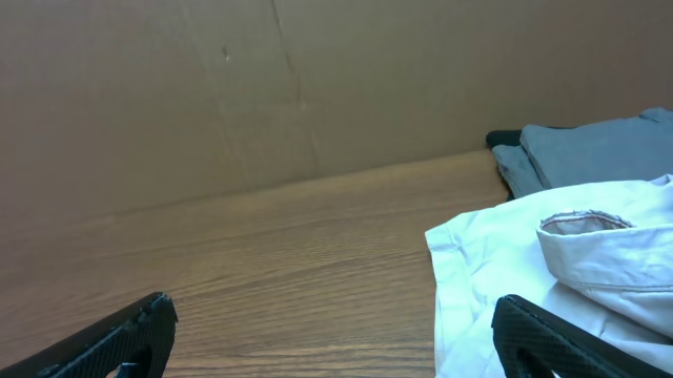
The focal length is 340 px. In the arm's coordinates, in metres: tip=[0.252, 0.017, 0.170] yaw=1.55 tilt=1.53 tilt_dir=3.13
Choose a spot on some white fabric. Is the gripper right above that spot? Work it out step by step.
White fabric: pixel (604, 245)
Spot straight below the gripper: below the image
Offset right in the image ≈ 0.152 m
Offset up in the image ≈ 0.103 m
Image right, in the arm's axes = (cos(yaw), sin(yaw)) = (cos(1.55), sin(1.55)) = (0.021, 1.000)
Image up, in the arm's axes = (-sin(yaw), cos(yaw)) = (-1.000, 0.021)
Move = offset right × image right + offset up × image up = 0.152 × (0.021, 1.000) + 0.103 × (-1.000, 0.021) = (-0.100, 0.154) m
New position = tip + move = (0.252, 0.017) + (-0.100, 0.154) = (0.152, 0.171) m
Distance to move = √((-0.100)² + 0.154²) = 0.184 m
Lined up (within 0.02 m)? 0.184 ≥ 0.02, so no
